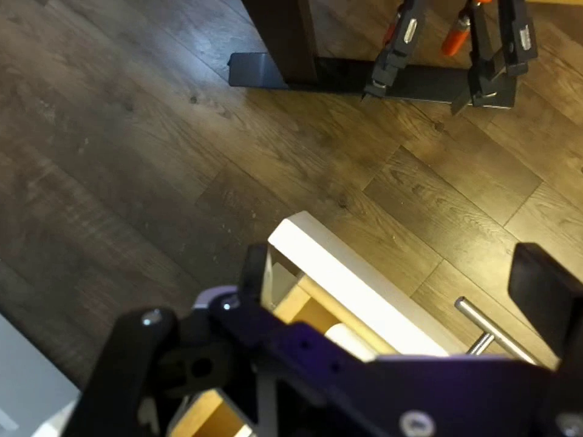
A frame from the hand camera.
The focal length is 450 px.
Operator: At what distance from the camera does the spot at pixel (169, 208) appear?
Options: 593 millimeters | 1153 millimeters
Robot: 1153 millimeters
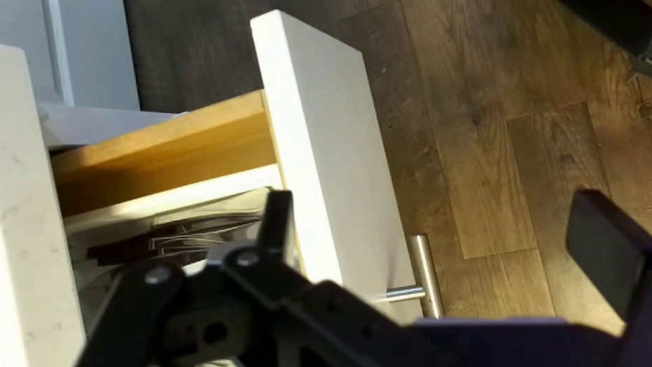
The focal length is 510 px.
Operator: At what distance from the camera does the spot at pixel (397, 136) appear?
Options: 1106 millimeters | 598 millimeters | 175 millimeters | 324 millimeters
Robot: 1106 millimeters
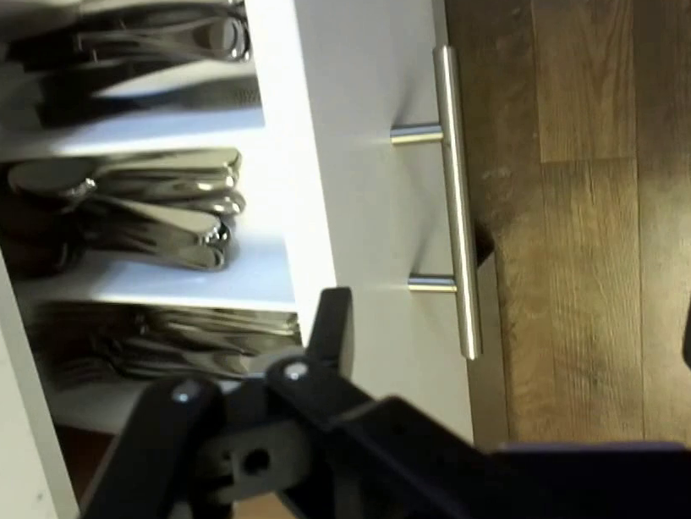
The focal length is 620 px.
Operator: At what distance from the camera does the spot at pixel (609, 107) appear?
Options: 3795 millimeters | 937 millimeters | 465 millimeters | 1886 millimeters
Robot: 937 millimeters
